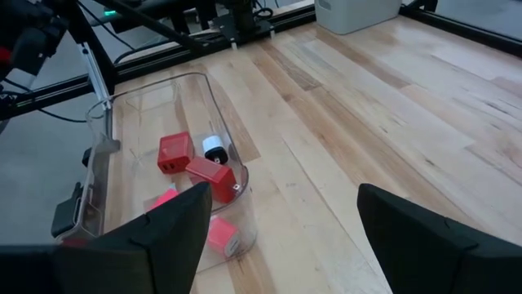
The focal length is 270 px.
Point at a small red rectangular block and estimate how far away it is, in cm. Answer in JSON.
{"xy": [176, 146], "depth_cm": 38.7}
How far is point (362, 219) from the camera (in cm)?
10.3
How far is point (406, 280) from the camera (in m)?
0.077
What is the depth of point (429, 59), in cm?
50.1
